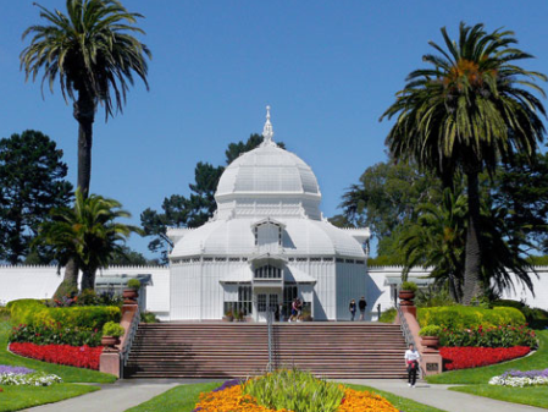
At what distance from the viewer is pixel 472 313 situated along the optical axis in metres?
38.4

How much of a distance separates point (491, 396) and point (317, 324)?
54.2 feet

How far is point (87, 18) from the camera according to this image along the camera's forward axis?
144 feet

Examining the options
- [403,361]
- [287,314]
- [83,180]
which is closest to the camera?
[403,361]

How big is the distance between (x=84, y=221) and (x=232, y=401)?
27405 millimetres

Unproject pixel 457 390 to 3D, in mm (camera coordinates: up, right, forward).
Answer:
(-6195, 6154, 28534)

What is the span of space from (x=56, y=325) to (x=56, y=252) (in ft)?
19.6

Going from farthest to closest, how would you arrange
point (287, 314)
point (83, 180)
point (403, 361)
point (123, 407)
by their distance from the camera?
point (287, 314) → point (83, 180) → point (403, 361) → point (123, 407)

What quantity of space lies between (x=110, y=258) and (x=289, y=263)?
1414cm

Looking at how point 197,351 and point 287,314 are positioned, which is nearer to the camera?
point 197,351

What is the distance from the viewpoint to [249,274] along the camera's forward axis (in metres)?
53.5

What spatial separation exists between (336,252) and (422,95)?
16.0 metres

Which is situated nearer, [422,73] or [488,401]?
[488,401]

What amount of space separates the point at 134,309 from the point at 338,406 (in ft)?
87.8

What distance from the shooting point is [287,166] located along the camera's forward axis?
61684mm

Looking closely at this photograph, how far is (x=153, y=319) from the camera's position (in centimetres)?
4705

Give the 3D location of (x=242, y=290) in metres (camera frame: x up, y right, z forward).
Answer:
(-5.32, -2.01, 53.64)

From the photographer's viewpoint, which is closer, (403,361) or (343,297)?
(403,361)

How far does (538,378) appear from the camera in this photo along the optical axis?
29895 mm

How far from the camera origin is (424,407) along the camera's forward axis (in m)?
20.9

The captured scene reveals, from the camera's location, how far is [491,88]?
39.9m

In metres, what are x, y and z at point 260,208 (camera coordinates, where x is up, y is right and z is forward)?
(-0.17, -0.95, 60.03)

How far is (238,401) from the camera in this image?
52.1 ft
